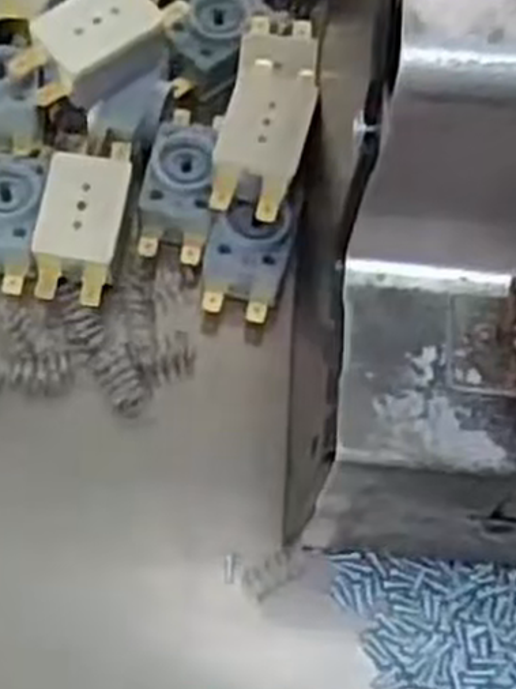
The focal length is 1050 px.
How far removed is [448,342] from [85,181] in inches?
5.61

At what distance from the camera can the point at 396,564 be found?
1.035ft

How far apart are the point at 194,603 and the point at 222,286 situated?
0.341 feet

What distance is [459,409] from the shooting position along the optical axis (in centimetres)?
25.4

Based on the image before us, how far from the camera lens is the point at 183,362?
1.125 feet

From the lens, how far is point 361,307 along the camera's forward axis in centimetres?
26.6

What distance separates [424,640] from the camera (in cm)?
30.5

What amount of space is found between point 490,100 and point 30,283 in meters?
0.17

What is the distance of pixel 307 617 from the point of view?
30.7 centimetres

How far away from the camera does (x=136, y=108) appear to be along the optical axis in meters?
0.36

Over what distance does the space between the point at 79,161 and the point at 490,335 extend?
0.510 ft

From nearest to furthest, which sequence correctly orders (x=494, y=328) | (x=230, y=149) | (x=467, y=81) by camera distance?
(x=467, y=81) < (x=494, y=328) < (x=230, y=149)

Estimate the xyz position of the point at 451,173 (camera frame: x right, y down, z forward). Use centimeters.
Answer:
(4.2, -3.7, 24.4)

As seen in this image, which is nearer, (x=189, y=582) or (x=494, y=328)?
(x=494, y=328)

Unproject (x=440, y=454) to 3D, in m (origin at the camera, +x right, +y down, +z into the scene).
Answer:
(0.042, 0.026, 0.248)

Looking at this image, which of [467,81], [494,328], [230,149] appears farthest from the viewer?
[230,149]

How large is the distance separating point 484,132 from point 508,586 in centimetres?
14.5

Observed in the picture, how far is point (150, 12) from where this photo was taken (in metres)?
0.35

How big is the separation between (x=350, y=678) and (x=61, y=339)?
139 mm

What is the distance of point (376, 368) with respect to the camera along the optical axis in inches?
10.16

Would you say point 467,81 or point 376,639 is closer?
point 467,81

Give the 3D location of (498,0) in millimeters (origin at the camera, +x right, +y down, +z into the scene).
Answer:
(48, -68, 224)

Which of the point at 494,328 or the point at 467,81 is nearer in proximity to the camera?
the point at 467,81
